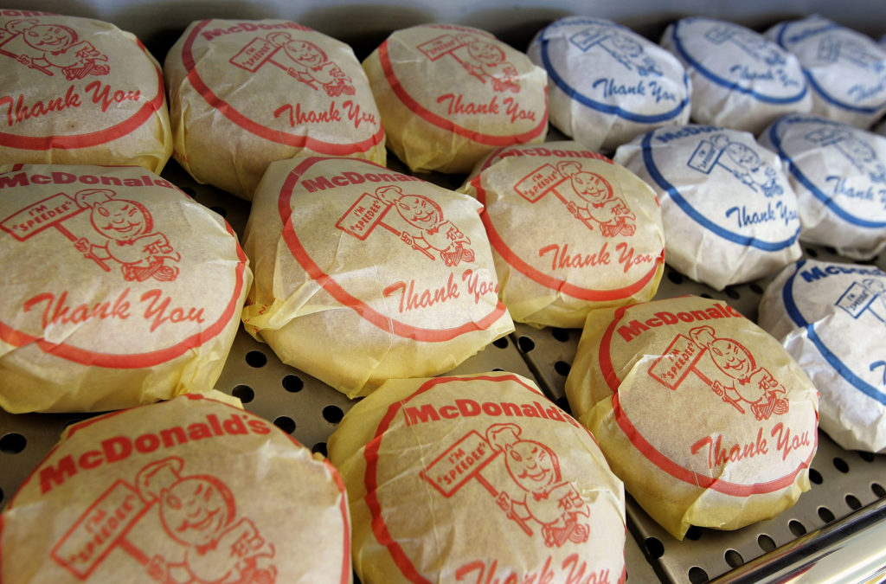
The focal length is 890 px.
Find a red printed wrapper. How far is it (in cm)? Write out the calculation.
Pixel: (368, 272)
Edge pixels: (248, 224), (509, 330)
Span in the image = sqrt((509 - 248)^2 + (330 - 224)^2) = 282 px
True span: about 11.0 cm
Distance = focal length * true span / span in the image = 890 * 11.0 / 282 = 34.7 cm
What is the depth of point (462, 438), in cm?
31.5
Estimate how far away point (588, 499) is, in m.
0.313
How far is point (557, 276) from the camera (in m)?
0.388
